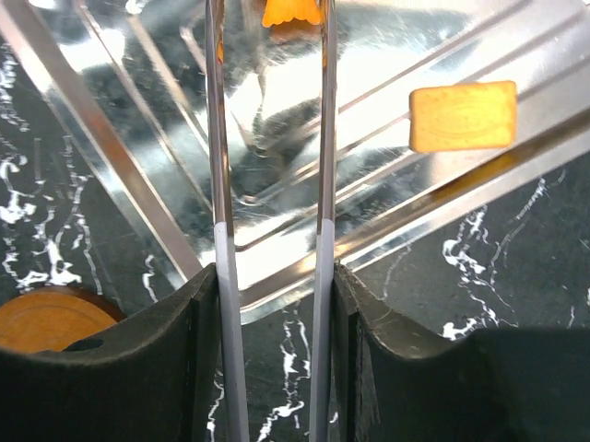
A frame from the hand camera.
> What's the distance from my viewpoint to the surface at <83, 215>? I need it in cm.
25.3 centimeters
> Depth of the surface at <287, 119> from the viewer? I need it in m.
0.232 meters
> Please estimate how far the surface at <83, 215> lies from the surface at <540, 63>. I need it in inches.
11.2 inches
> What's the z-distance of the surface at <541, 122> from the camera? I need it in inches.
8.8 inches
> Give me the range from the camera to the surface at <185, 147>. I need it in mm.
239 millimeters
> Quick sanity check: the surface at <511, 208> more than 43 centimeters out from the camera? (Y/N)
N
